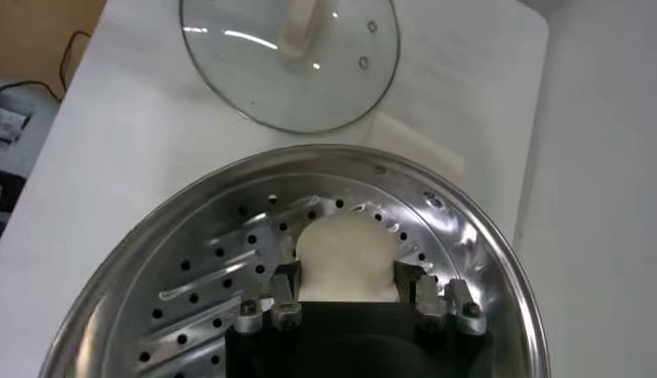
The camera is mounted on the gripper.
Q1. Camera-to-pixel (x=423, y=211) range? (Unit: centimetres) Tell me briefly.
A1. 25 cm or so.

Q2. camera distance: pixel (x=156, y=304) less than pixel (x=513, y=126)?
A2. Yes.

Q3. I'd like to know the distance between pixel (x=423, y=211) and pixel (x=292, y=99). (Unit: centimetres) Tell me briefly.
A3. Around 24 cm, point to point.

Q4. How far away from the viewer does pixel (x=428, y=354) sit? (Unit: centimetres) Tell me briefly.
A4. Depth: 13 cm.

